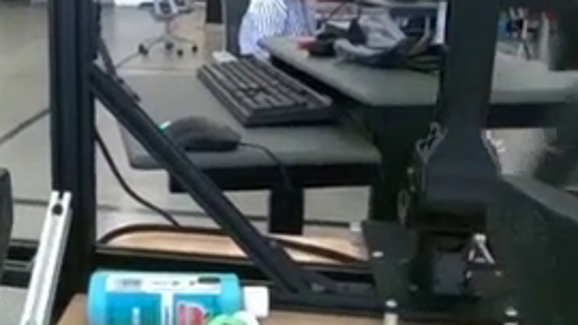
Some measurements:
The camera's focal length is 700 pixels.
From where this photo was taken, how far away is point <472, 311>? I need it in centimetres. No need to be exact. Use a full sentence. Seen from the camera, point <472, 311> lies at a depth of 69 centimetres.
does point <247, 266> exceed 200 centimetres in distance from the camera No
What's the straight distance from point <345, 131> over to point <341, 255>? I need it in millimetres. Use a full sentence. Point <341, 255> lies at a distance from point <345, 131> of about 311 millimetres.
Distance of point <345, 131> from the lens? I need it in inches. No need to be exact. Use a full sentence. Looking through the camera, point <345, 131> is about 43 inches away.
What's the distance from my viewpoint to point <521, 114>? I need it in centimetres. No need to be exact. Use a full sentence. From where the picture was taken, point <521, 114> is about 107 centimetres away.
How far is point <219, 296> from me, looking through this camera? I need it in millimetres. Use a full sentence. From the lens, point <219, 296> is about 633 millimetres away.
